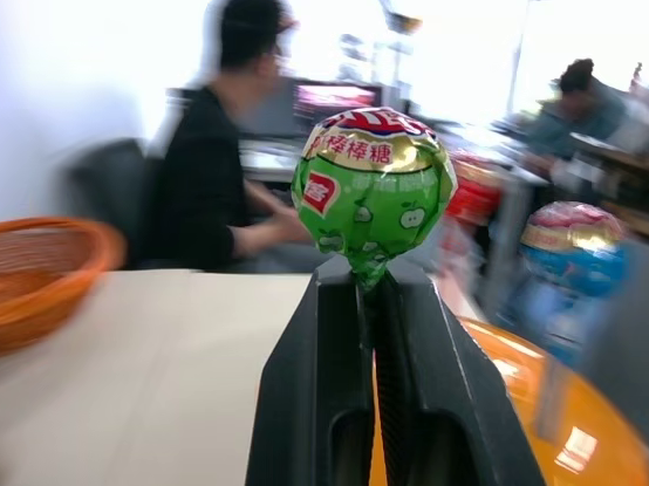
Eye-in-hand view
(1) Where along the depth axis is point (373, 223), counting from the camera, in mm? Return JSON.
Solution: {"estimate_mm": 78}
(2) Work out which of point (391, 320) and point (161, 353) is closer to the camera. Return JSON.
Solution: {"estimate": "point (391, 320)"}
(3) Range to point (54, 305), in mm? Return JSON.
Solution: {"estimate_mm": 457}
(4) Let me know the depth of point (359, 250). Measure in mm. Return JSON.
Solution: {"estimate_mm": 82}
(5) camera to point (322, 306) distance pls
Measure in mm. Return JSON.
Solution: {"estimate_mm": 74}
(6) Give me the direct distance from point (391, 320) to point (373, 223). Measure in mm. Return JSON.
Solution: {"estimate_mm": 17}
